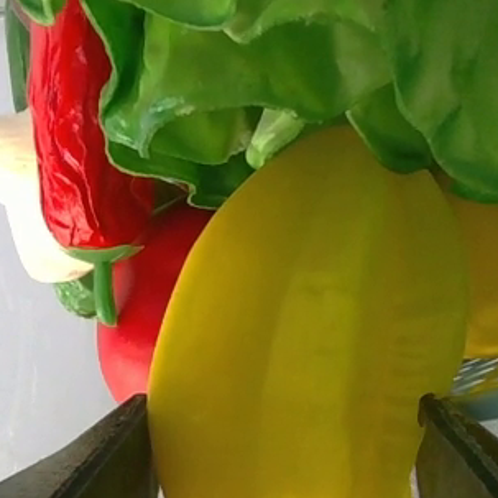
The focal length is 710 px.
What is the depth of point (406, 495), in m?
0.131
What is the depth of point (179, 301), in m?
0.131
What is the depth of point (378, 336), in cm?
12.5
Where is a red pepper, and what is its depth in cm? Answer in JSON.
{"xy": [97, 199], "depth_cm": 16.2}
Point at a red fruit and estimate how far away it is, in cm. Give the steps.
Pixel: (147, 273)
Opposite edges: (107, 387), (175, 207)
Span in the image = sqrt((175 - 107)**2 + (387 - 207)**2) = 192 px
Actual span ~ 5.3 cm
Distance from the camera = focal length * actual span / span in the image = 710 * 5.3 / 192 = 19.6 cm
